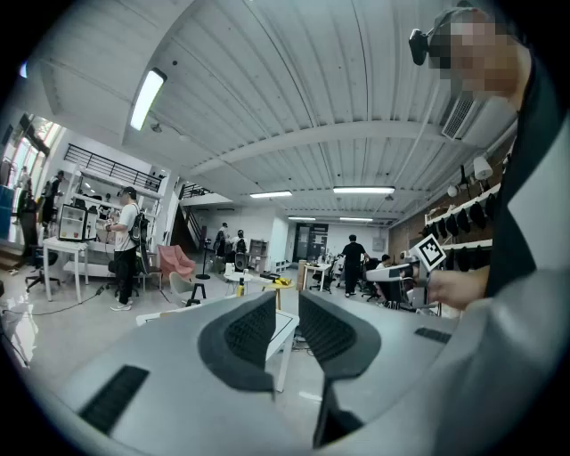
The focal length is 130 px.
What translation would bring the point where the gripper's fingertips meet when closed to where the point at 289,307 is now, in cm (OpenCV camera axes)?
(6.6, 156.2, 238.3)

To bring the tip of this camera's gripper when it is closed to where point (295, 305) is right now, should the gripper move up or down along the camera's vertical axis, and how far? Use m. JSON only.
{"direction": "down", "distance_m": 1.602}

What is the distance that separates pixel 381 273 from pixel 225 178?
412.5cm

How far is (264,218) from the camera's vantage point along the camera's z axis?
492.5 centimetres

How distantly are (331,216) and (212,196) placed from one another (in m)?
4.879

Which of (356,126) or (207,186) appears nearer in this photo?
(356,126)

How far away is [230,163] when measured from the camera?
277.6cm

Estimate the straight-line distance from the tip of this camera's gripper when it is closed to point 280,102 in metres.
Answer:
1.961

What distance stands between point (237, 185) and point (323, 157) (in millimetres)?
2833

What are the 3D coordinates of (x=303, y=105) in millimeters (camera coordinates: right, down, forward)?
(215, -1481, 1283)

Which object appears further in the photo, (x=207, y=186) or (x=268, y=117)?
(x=207, y=186)

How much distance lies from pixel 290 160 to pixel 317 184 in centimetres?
111.6

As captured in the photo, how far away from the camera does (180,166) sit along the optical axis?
9.256 ft

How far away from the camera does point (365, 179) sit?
8.693 ft

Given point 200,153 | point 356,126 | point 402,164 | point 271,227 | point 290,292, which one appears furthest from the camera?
point 271,227

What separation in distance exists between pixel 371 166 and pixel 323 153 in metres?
0.980

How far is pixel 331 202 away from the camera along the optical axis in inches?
175.44

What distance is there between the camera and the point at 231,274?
6.174ft

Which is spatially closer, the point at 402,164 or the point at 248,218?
the point at 402,164

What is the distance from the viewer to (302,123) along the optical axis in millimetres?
1568

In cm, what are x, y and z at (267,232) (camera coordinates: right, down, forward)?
(-64.1, 17.3, 481.8)

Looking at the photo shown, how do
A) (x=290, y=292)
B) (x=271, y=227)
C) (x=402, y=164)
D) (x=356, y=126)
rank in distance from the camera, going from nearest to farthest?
1. (x=356, y=126)
2. (x=402, y=164)
3. (x=290, y=292)
4. (x=271, y=227)

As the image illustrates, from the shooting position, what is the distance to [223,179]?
363.2cm

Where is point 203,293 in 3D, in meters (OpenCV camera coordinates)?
(-1.030, 0.825, 1.446)

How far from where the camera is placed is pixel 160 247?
2.140 m

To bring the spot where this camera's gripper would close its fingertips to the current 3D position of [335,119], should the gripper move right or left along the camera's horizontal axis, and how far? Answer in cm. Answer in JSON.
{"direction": "right", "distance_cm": 63.8}

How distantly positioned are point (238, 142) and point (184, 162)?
1.865m
